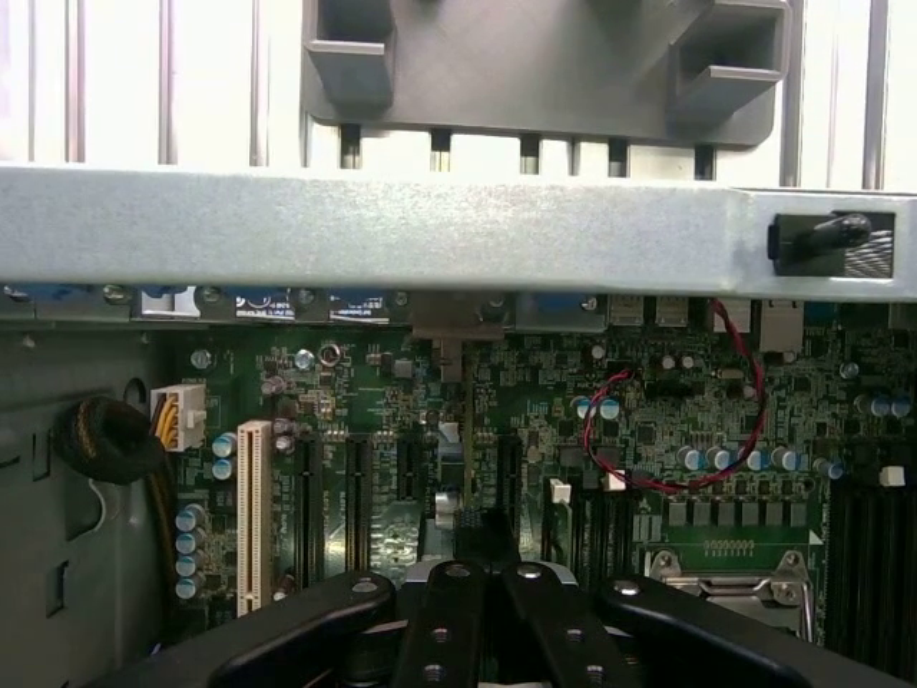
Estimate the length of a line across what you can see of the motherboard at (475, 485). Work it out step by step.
True size ≈ 28.7 cm
Opposite edges: (178, 494), (888, 473)
Apparent size = √((888 − 178)² + (494 − 473)²) = 710 px
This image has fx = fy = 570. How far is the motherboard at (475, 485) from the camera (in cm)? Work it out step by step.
Depth = focal length × true size ÷ apparent size = 570 × 28.7 ÷ 710 = 23.0 cm
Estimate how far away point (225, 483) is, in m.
0.227
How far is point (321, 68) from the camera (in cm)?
21.6
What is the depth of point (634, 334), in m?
0.231
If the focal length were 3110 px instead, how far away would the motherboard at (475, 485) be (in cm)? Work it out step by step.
Depth = focal length × true size ÷ apparent size = 3110 × 28.7 ÷ 710 = 125.7 cm
